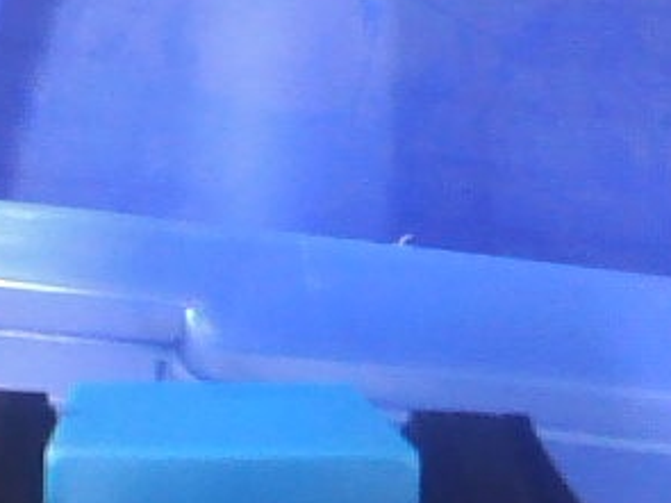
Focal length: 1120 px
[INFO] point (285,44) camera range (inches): 17.2
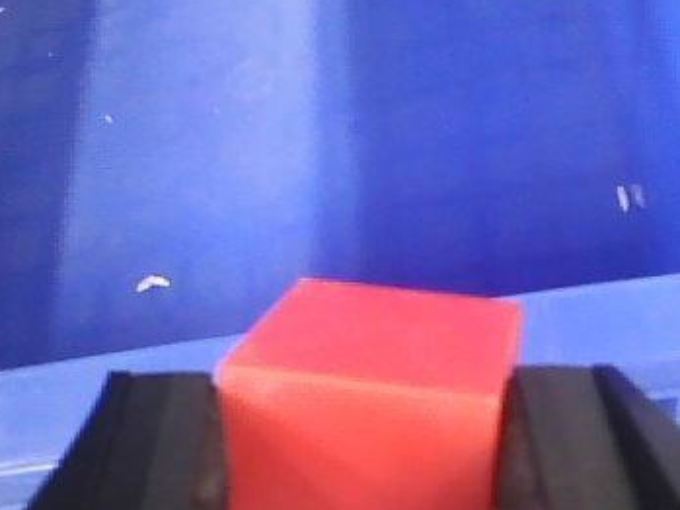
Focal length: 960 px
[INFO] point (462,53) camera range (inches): 16.9
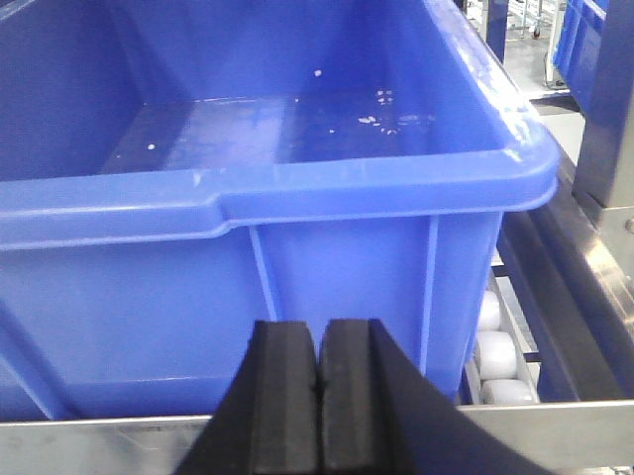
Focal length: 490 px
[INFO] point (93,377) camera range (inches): 9.9
